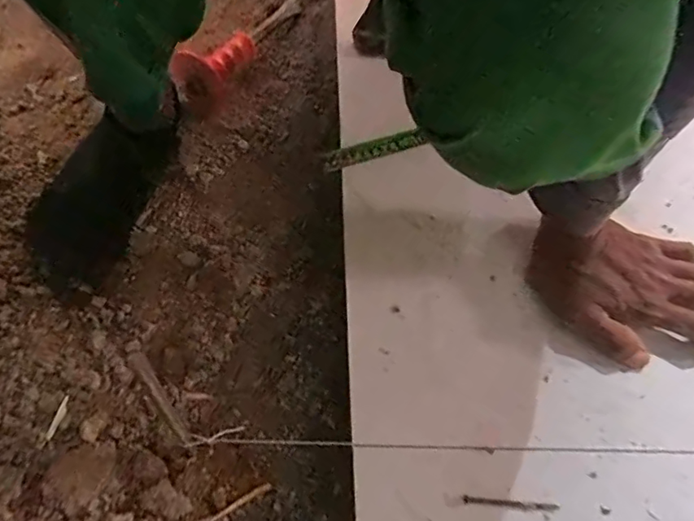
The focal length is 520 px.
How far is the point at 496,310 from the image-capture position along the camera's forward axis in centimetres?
49.4

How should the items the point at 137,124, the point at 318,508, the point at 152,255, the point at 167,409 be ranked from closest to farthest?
the point at 318,508 < the point at 167,409 < the point at 152,255 < the point at 137,124

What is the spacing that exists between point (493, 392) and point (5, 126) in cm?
58.8

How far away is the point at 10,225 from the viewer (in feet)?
1.641

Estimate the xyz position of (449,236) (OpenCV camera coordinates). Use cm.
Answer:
(9.5, -2.3, 51.7)

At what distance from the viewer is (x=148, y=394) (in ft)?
1.487

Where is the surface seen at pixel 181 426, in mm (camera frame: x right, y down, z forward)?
(-149, 148, 443)

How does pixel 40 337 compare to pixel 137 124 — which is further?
pixel 137 124

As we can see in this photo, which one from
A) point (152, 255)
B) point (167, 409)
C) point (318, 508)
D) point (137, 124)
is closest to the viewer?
point (318, 508)

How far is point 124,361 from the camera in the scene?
1.517 feet

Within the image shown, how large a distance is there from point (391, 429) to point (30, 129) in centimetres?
51.1

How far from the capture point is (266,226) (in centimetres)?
54.4

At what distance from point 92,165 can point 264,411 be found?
0.326 meters

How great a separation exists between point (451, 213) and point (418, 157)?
0.069 meters

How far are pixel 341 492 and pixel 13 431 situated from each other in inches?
11.38

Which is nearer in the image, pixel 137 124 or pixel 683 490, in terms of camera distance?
pixel 683 490

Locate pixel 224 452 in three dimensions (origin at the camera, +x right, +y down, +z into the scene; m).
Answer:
(-0.108, 0.166, 0.435)

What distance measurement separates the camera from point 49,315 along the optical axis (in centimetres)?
46.9

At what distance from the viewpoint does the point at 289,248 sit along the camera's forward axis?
20.87 inches

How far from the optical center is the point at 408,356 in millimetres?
456

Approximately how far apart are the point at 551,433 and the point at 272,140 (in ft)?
1.351

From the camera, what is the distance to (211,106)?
0.606m

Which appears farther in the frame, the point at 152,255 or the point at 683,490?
the point at 152,255
